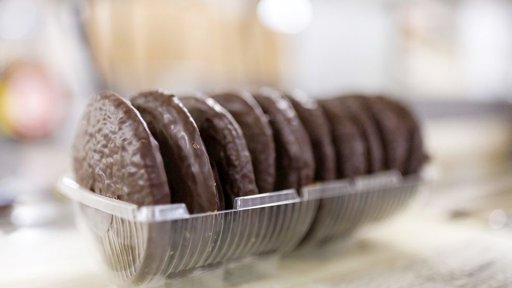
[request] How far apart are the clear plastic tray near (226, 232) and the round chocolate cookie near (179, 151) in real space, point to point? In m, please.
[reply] ~0.045m
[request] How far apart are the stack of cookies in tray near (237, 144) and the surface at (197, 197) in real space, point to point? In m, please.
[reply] ~0.035m
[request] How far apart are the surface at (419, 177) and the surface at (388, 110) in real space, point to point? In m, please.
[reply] ~0.045m
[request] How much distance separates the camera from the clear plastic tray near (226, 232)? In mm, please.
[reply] Approximately 310mm.
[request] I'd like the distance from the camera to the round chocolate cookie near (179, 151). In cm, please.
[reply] It's about 29.4cm away.
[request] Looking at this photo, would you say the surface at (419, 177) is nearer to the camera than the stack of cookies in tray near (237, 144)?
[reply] nope
